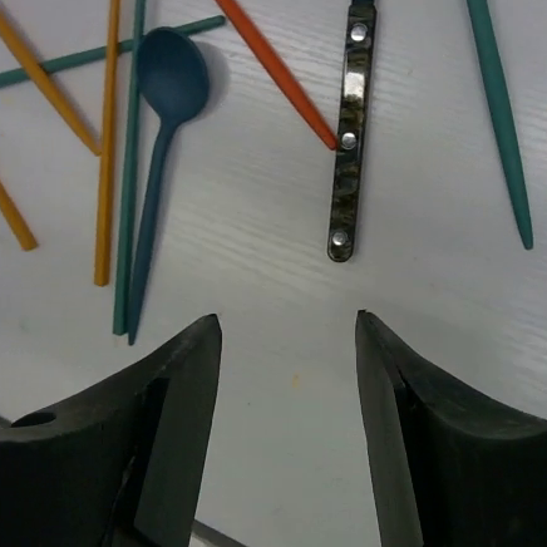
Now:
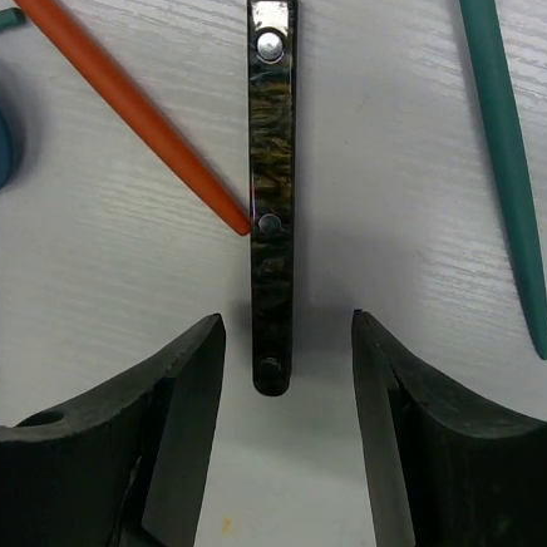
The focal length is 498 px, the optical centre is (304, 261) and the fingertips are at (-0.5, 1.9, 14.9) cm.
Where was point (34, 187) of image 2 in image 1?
[214, 118]
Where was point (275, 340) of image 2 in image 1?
[344, 220]
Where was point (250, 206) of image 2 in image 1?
[337, 128]
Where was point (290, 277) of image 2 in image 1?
[358, 175]
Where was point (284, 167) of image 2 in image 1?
[359, 104]
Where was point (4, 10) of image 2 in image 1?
[216, 16]
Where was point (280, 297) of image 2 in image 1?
[351, 189]
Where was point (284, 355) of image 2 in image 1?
[350, 230]
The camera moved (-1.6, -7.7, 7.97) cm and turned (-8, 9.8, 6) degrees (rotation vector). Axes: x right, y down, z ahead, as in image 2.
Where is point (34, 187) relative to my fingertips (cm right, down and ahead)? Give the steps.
Same point in image 1: (214, 118)
Lens distortion: small
Without the rotation = (214, 118) rotated by (8, -9.8, -6) degrees = (95, 46)
Shift in y = 46 - 187 = -141 px
Pixels from centre = 46 - 261 = -215 px
Depth = (focal length * move down - pixels from centre * move ahead) / shift = (498 * (-7.7) - (-215) * 7.97) / (-141) = (-3834.6 - (-1713.55)) / (-141) = -2121.05 / (-141) = 15.0 cm
Right of the camera = (x - centre x) * depth / focal length = (34 - 304) * 15.0 / 498 = -8.1 cm
Down from the camera = (y - centre y) * depth / focal length = (187 - 261) * 15.0 / 498 = -2.2 cm
Offset = (right, down, depth) - fingertips = (-8.1, -2.2, 15.0) - (-0.5, 1.9, 14.9) = (-7.6, -4.1, 0.1) cm
Between the fingers? no
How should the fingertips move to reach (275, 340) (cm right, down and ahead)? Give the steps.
Same point in image 1: (344, 220)
Lens distortion: small
Without the rotation = (344, 220) rotated by (8, -9.8, -6) degrees = (250, 149)
Shift in y = 149 - 340 = -191 px
Pixels from centre = 149 - 261 = -112 px
Depth = (focal length * move down - pixels from centre * move ahead) / shift = (498 * (-7.7) - (-112) * 7.97) / (-191) = (-3834.6 - (-892.64)) / (-191) = -2941.96 / (-191) = 15.4 cm
Right of the camera = (x - centre x) * depth / focal length = (275 - 304) * 15.4 / 498 = -0.9 cm
Down from the camera = (y - centre y) * depth / focal length = (340 - 261) * 15.4 / 498 = 2.4 cm
Offset = (right, down, depth) - fingertips = (-0.9, 2.4, 15.4) - (-0.5, 1.9, 14.9) = (-0.4, 0.5, 0.5) cm
Between the fingers? yes
